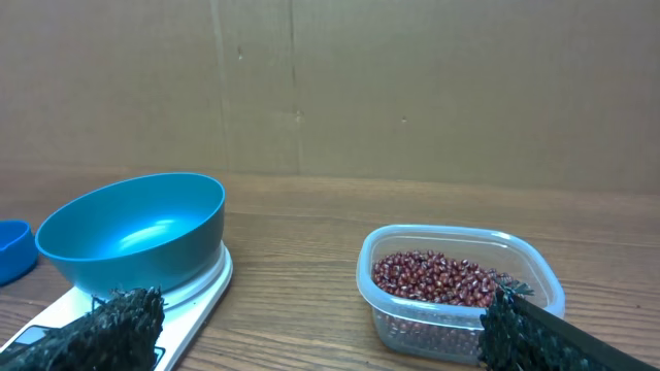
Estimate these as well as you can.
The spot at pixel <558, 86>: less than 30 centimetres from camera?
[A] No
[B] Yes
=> A
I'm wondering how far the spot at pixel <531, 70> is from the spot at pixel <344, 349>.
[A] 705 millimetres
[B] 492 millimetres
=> B
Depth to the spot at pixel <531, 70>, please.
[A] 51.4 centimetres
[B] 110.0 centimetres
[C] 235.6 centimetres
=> A
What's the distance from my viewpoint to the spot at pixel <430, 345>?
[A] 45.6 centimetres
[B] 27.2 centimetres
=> B
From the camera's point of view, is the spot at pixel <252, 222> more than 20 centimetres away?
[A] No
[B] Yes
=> B
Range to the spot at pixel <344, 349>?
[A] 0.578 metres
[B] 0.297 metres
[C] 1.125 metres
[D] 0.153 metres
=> B
